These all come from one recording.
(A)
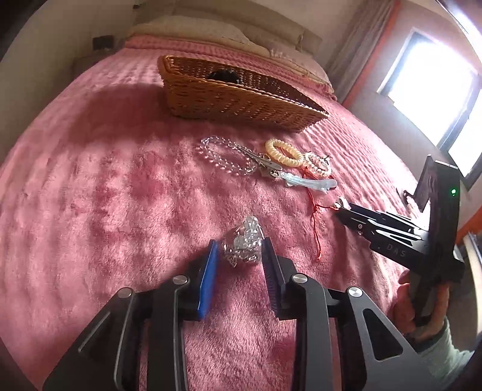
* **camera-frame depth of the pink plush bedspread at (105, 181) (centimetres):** 12.1
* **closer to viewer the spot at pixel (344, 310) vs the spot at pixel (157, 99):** spot at pixel (344, 310)
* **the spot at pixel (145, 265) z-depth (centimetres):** 9.8
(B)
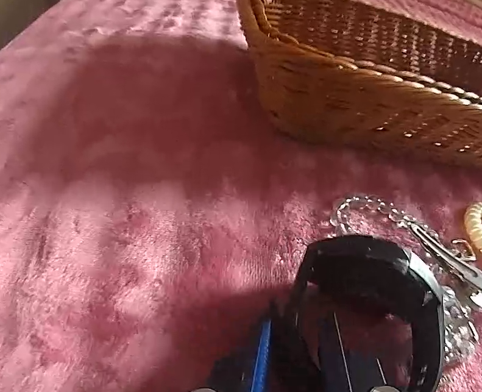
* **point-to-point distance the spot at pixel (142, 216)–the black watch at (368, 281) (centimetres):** 9.7
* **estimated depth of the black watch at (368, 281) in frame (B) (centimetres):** 12.6
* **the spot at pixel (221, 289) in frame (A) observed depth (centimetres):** 10.6
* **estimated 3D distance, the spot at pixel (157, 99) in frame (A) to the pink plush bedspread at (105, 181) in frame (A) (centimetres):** 17.9
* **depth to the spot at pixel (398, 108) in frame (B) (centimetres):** 18.3
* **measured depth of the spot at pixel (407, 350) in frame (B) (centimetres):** 12.8
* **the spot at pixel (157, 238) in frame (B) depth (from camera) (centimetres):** 15.3
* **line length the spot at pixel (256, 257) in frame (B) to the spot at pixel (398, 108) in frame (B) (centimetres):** 10.9
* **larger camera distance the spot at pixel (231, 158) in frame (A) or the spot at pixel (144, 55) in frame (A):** spot at pixel (144, 55) in frame (A)
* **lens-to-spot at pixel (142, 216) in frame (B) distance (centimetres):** 16.0
